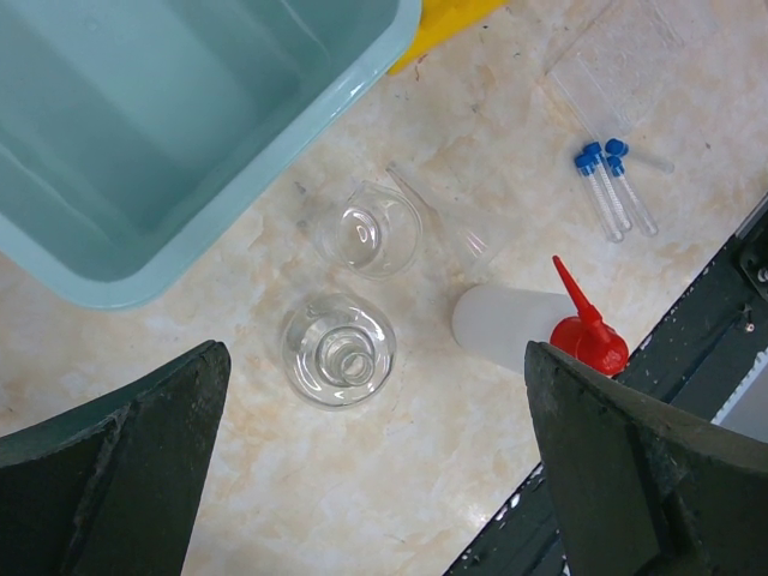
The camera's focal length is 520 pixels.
Operator: To get to the teal bin located at x=95, y=120 in this view, which way must the test tube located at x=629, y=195 slide, left or right?
Robot: Left
Operator: Would 40cm of travel straight ahead put the fingertips further forward than the test tube? (Y/N)
Robot: Y
